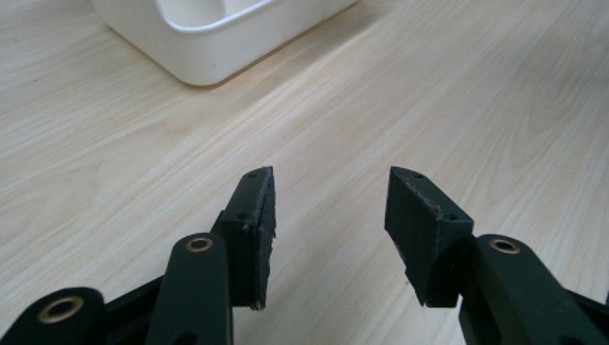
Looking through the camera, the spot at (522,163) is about 21.0cm away.
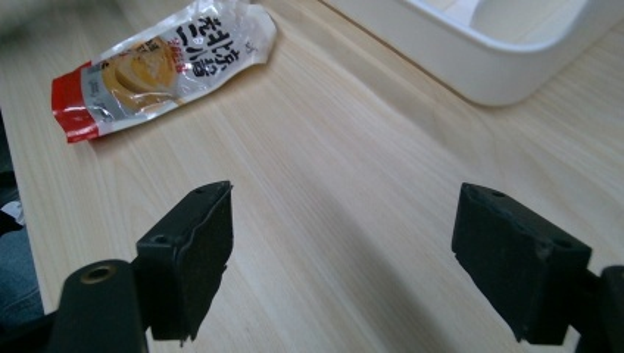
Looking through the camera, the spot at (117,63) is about 22.8cm away.
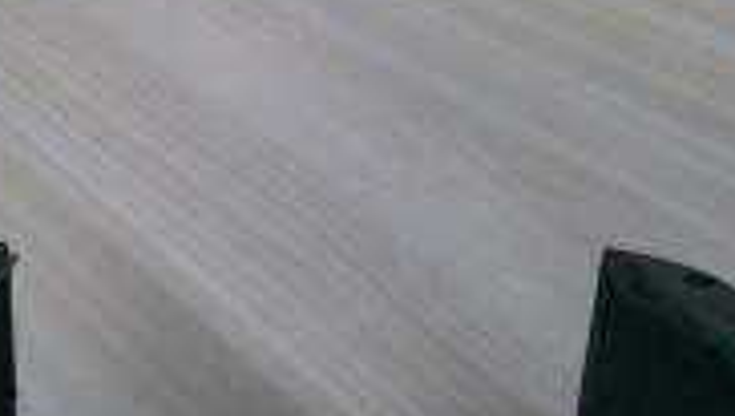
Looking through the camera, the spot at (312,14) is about 15.6cm away.
